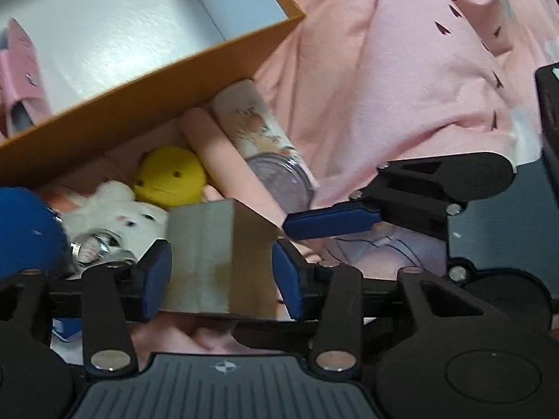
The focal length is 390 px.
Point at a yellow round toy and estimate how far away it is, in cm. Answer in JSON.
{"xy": [172, 174], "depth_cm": 30.0}
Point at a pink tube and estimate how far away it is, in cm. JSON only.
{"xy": [223, 156], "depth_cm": 29.9}
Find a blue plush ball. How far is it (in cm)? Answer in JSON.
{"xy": [17, 231], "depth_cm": 15.4}
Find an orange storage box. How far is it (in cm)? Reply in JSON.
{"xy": [99, 123], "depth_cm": 23.4}
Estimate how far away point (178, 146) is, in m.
0.321
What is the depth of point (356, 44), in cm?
31.6
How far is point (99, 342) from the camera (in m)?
0.064
